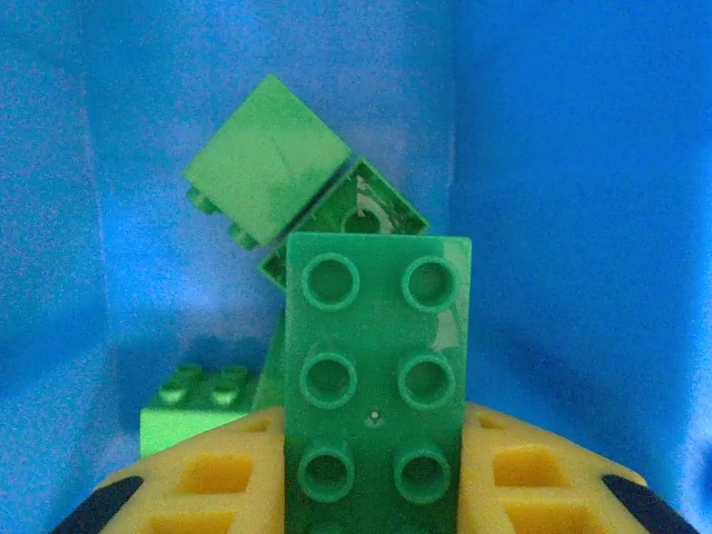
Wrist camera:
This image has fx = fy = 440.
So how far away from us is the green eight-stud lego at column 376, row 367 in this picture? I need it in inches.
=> 2.9 in
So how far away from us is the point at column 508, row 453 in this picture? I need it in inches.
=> 2.7 in
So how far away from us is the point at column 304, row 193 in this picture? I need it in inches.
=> 4.9 in
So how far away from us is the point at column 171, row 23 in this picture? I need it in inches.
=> 5.7 in
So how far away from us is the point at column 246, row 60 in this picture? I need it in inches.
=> 5.9 in
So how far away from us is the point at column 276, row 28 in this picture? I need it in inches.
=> 5.9 in
